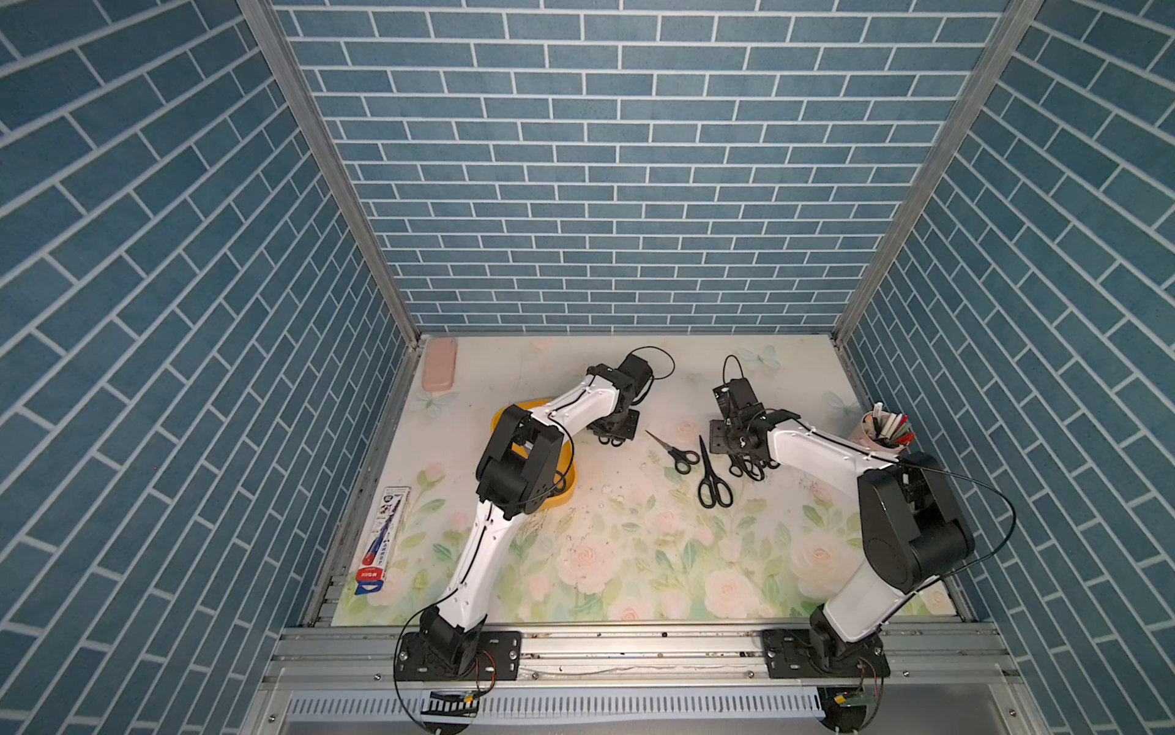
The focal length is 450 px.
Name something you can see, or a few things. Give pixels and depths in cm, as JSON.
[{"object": "aluminium base rail", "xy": [587, 682], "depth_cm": 73.5}, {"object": "pink pencil case", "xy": [439, 365], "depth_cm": 113.6}]
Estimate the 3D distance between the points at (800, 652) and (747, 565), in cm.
15.5
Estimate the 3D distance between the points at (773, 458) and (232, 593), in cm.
82.7
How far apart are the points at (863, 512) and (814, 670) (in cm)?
40.8
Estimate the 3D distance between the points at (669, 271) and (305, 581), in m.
0.994
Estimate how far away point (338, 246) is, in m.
0.940
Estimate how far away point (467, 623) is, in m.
0.638
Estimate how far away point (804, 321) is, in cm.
124.7
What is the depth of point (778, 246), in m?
1.063
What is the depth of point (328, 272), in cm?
90.5
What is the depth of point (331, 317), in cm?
91.9
